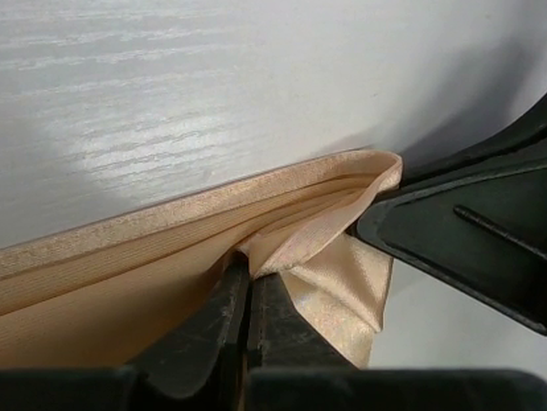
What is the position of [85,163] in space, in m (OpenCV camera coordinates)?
(-0.041, -0.009, 0.113)

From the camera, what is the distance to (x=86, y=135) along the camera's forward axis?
0.111 m

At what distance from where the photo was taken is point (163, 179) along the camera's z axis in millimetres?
128

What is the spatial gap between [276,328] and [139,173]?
53 millimetres

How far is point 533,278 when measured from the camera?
0.610ft

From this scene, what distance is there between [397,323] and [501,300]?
0.220 ft

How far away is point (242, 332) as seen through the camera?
100 millimetres

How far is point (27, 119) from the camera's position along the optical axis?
0.102 m

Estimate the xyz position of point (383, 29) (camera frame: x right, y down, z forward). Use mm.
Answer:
(35, -55, 163)

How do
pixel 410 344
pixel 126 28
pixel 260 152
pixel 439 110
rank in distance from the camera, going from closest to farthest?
pixel 126 28, pixel 260 152, pixel 439 110, pixel 410 344

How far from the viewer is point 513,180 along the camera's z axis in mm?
175

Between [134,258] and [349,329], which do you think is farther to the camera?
[349,329]

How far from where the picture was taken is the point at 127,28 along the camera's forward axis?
0.109 m

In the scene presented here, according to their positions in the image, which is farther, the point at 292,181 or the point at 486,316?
the point at 486,316

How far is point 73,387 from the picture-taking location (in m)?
0.033

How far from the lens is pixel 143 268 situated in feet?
0.429

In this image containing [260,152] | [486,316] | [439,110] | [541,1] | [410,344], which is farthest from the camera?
[486,316]

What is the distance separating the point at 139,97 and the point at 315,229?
64 millimetres

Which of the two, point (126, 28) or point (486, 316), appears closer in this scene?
point (126, 28)

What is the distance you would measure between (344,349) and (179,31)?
123mm

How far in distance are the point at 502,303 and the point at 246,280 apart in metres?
0.101

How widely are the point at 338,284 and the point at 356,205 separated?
0.029m

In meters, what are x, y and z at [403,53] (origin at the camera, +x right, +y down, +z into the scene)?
(0.044, -0.051, 0.174)
